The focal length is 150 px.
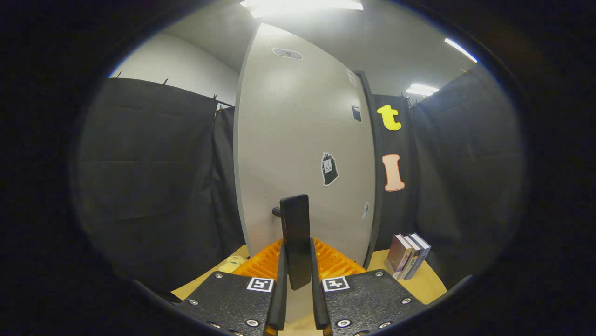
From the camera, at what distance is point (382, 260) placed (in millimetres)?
465

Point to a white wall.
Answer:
[181,65]

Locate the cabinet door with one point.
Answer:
(302, 140)

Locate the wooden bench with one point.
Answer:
(426, 282)
